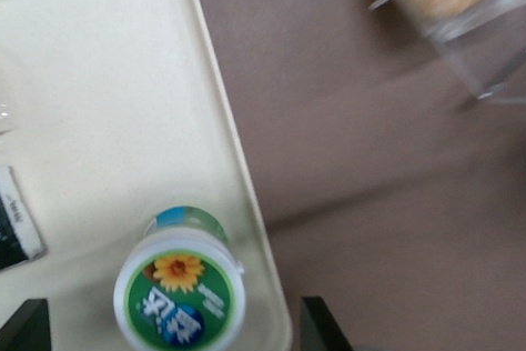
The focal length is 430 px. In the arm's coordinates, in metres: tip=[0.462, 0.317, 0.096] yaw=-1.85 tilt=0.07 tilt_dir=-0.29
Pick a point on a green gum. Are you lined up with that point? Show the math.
Green gum: at (179, 297)
Spot straight below the gripper: (182, 283)
Error right in the image ≈ -0.002 m
Error up in the image ≈ -0.006 m
Image right, in the arm's axes = (cos(yaw), sin(yaw)) = (cos(-1.85), sin(-1.85)) = (-0.276, -0.961)
Image up, in the arm's axes = (-sin(yaw), cos(yaw)) = (0.961, -0.276)
Move = error right × image right + error up × image up = -0.002 × (-0.276, -0.961) + (-0.006) × (0.961, -0.276) = (-0.005, 0.004) m
Goal = tip + move = (0.462, 0.317) + (-0.005, 0.004) = (0.457, 0.321) m
Length of the move = √((-0.005)² + 0.004²) = 0.006 m
Lined up (within 0.02 m)? 0.006 < 0.02, so yes
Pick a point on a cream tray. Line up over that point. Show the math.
Cream tray: at (101, 88)
Spot straight below the gripper: (182, 283)
Error right in the image ≈ -0.050 m
Error up in the image ≈ 0.088 m
Image right, in the arm's axes = (cos(yaw), sin(yaw)) = (cos(-1.85), sin(-1.85)) = (-0.276, -0.961)
Image up, in the arm's axes = (-sin(yaw), cos(yaw)) = (0.961, -0.276)
Move = error right × image right + error up × image up = -0.050 × (-0.276, -0.961) + 0.088 × (0.961, -0.276) = (0.098, 0.024) m
Goal = tip + move = (0.462, 0.317) + (0.098, 0.024) = (0.560, 0.341) m
Length of the move = √(0.098² + 0.024²) = 0.101 m
Lined up before moving (within 0.02 m)? 0.101 ≥ 0.02, so no
